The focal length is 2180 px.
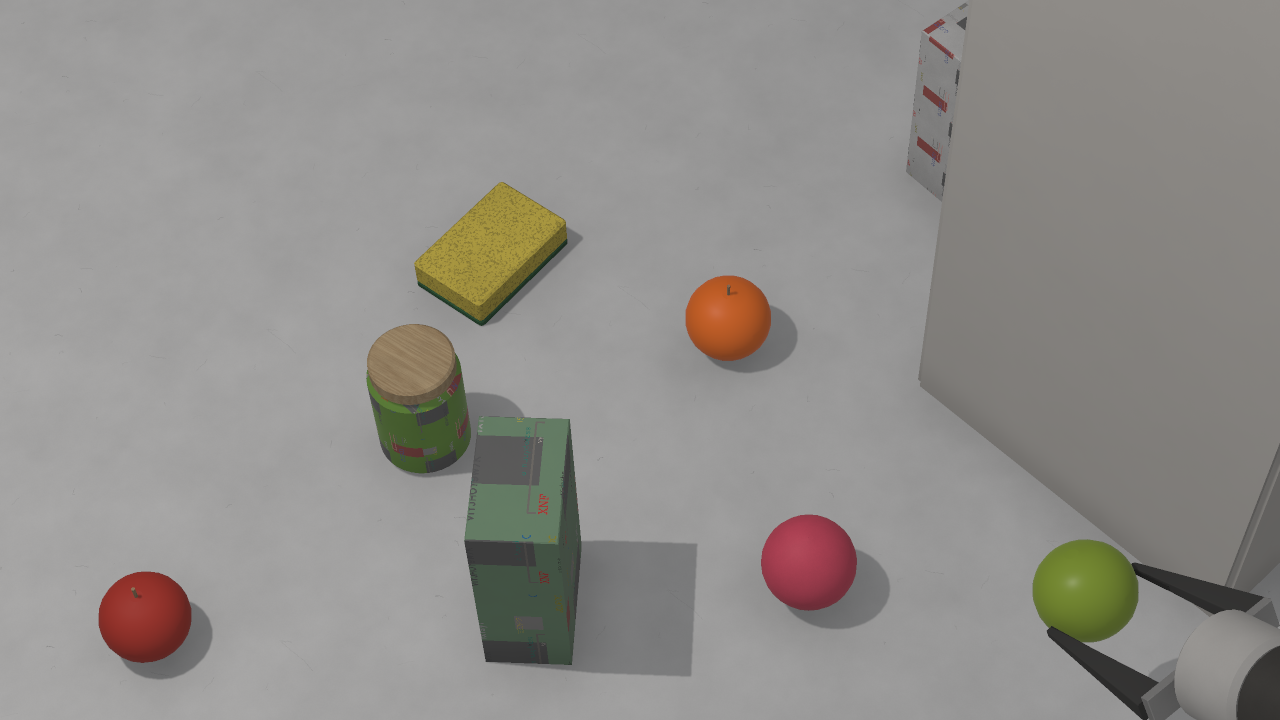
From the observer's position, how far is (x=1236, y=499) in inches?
55.66

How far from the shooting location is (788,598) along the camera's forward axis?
150.2cm

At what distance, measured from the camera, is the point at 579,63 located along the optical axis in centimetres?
184.6

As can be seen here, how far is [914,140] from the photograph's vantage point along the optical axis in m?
1.729

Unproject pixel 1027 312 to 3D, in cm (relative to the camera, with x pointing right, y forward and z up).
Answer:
(26.1, 147.1, 3.2)

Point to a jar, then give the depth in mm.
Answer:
(418, 398), 1531 mm

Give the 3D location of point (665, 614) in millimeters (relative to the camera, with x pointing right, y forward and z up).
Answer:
(18, 1537, -179)

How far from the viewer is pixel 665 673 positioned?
1510 millimetres

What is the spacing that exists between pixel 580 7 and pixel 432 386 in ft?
1.604

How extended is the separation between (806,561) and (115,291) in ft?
1.986

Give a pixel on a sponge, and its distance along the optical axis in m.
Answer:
(491, 253), 1.692 m

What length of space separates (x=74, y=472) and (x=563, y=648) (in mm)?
404

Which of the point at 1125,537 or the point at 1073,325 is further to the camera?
the point at 1125,537

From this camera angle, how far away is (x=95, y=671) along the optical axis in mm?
1523

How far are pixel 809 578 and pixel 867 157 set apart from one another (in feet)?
1.419

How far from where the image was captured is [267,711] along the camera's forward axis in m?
1.501

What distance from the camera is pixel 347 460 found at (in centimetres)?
161.9

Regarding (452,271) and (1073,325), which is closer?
(1073,325)

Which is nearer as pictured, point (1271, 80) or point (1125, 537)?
point (1271, 80)
